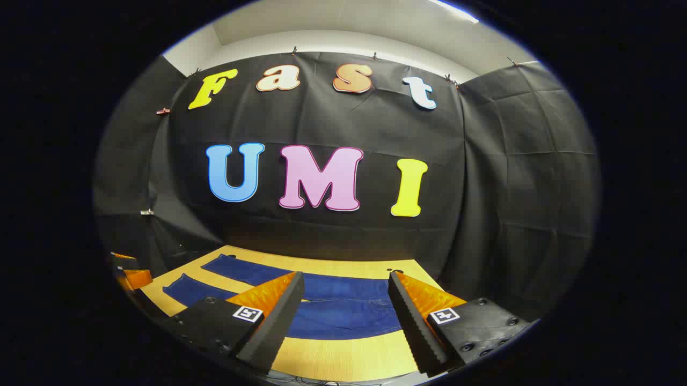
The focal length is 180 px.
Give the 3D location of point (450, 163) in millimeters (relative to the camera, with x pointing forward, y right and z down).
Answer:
(816, 590, -216)

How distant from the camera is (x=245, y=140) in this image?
69.4 centimetres

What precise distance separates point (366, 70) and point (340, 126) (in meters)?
0.473

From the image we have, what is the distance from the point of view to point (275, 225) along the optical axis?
78.0 cm

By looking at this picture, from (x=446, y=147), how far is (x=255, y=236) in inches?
46.24

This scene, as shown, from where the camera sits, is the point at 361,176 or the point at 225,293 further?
the point at 361,176

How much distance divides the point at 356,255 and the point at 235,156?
832mm

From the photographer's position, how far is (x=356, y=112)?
0.725 meters

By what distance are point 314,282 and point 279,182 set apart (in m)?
0.512

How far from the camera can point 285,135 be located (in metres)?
0.709

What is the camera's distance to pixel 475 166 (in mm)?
791

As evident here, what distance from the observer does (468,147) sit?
80.9 centimetres

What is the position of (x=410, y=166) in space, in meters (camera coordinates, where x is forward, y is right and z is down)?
(0.771, 0.318, -0.165)

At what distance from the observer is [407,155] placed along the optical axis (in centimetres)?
76.7

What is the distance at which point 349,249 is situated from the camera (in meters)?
0.826

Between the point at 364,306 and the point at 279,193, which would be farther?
the point at 279,193

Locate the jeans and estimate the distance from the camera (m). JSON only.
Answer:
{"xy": [333, 306], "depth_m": 0.450}
